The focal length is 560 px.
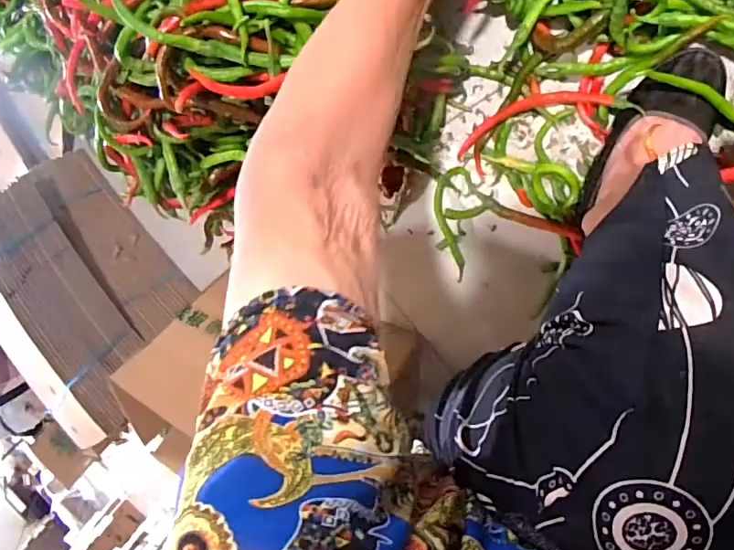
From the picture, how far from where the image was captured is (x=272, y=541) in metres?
0.18

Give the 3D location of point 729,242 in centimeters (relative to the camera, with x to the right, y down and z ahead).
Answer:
(17.6, -1.1, 23.4)

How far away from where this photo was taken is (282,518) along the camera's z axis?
190mm

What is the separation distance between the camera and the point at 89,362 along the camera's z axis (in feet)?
3.02

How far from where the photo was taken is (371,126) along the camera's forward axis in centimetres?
32.6

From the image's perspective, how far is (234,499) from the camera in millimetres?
195

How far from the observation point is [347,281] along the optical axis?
10.82 inches

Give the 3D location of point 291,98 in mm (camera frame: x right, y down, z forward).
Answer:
(-45, -98, 307)

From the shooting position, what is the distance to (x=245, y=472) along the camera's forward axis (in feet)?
0.67

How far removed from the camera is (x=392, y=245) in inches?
29.79

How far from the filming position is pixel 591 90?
0.50 metres

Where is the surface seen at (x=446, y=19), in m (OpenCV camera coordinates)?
(0.077, -0.268, 0.543)
